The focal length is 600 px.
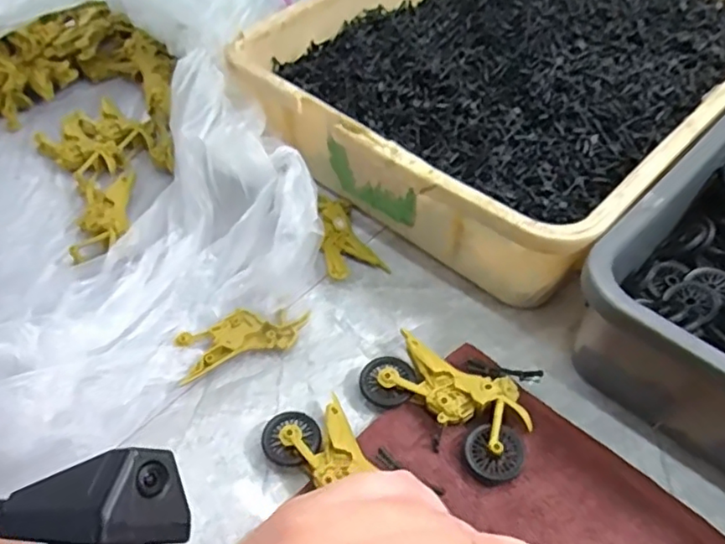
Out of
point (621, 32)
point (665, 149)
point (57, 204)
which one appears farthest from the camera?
point (621, 32)

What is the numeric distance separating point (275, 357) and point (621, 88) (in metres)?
0.390

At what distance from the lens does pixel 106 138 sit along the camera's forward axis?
1.867 feet

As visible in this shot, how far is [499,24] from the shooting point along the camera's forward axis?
62.1 centimetres

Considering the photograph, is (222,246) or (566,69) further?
(566,69)

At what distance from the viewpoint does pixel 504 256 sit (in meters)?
0.440

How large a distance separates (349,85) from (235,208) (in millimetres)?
162

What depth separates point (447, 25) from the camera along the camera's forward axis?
629 millimetres

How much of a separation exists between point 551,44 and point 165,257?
0.410 m

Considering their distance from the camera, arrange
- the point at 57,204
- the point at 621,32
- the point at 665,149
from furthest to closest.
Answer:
1. the point at 621,32
2. the point at 57,204
3. the point at 665,149

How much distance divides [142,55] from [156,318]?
32.5cm

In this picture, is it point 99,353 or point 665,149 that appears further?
point 665,149

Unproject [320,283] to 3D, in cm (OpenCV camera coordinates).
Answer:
(-3.5, 1.0, 48.7)

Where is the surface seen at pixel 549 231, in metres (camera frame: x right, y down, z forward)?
(0.117, -0.024, 0.394)

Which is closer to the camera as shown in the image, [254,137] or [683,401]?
[683,401]

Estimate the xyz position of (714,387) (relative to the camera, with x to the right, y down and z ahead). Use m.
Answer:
(0.198, 0.066, 0.350)

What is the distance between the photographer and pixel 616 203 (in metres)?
0.414

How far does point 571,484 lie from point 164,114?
46.3 centimetres

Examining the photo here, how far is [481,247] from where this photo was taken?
453 millimetres

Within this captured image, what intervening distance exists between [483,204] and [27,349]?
1.041ft

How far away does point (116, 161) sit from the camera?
55.8 centimetres

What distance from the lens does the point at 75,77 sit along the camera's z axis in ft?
2.090

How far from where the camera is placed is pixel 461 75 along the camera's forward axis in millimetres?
580
